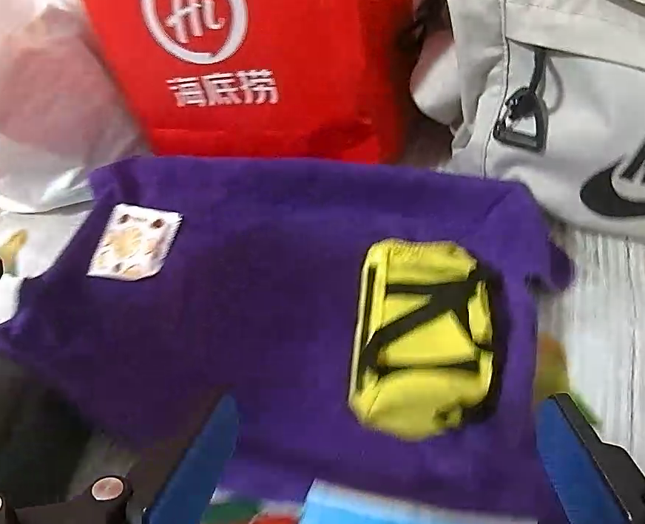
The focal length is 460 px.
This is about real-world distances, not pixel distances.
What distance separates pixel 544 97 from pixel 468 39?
2.31 inches

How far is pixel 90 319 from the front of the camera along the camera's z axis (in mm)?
315

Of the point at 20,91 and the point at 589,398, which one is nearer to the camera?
the point at 589,398

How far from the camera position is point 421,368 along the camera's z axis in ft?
0.688

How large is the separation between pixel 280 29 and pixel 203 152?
0.147m

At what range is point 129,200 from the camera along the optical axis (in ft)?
1.195

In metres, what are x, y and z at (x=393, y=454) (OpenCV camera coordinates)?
(0.033, 0.096, 0.211)

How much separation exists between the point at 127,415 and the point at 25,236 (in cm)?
30.6

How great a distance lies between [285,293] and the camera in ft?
0.963

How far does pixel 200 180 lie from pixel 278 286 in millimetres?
119

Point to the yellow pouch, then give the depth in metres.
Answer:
[423,340], 0.225 metres

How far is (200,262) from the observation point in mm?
328

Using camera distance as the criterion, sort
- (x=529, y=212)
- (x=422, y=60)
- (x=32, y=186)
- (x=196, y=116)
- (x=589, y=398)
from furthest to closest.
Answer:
(x=32, y=186), (x=196, y=116), (x=422, y=60), (x=529, y=212), (x=589, y=398)

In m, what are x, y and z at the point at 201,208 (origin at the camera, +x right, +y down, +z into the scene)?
(-0.097, -0.042, 0.355)

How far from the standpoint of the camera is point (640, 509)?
0.188 feet

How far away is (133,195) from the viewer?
36.7cm

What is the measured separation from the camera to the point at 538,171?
257 mm

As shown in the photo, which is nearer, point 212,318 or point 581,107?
point 581,107
